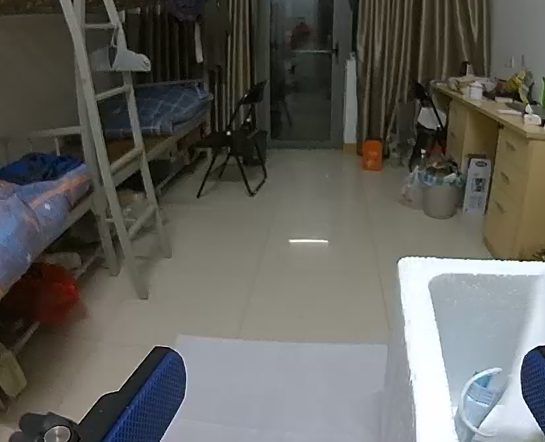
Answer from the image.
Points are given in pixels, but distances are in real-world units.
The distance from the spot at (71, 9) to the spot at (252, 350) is 1.5m.
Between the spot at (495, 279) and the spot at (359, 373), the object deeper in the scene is the spot at (359, 373).
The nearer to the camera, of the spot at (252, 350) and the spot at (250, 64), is the spot at (252, 350).
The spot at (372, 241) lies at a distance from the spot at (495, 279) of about 2.0m.
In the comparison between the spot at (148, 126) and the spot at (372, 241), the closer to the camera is the spot at (372, 241).
